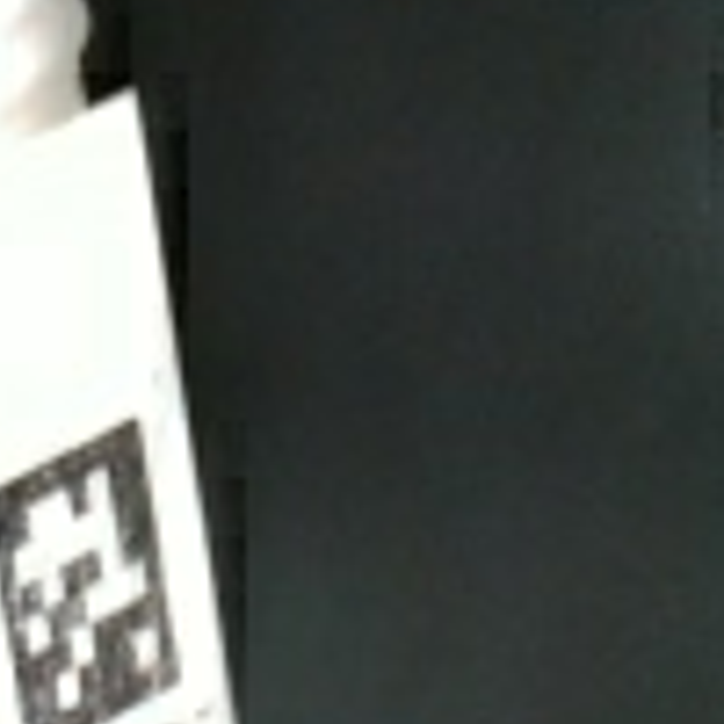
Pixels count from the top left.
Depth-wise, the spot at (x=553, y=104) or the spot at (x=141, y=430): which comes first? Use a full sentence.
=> In the comparison between the spot at (x=553, y=104) and the spot at (x=141, y=430), the closer to the camera is the spot at (x=141, y=430).
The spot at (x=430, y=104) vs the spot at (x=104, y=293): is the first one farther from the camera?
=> Yes
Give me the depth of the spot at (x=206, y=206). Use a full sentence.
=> The scene depth at the spot at (x=206, y=206) is 6.5 inches.
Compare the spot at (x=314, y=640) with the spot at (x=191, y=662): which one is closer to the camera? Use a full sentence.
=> In the depth comparison of the spot at (x=314, y=640) and the spot at (x=191, y=662), the closer one is the spot at (x=191, y=662).
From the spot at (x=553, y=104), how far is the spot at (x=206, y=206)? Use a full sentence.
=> The direct distance between the spot at (x=553, y=104) and the spot at (x=206, y=206) works out to 2.1 inches.
